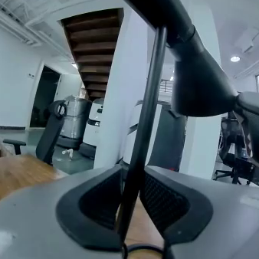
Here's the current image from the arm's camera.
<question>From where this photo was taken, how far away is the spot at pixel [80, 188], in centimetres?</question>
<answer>roughly 7.4 centimetres</answer>
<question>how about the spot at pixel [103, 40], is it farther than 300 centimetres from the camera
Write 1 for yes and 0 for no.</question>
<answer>0</answer>
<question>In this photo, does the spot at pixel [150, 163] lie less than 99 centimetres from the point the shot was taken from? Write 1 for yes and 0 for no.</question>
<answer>0</answer>
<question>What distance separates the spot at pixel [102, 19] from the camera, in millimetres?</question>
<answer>roughly 1454 millimetres</answer>
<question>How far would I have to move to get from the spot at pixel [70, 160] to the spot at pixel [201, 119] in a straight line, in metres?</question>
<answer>roughly 1.855 metres</answer>
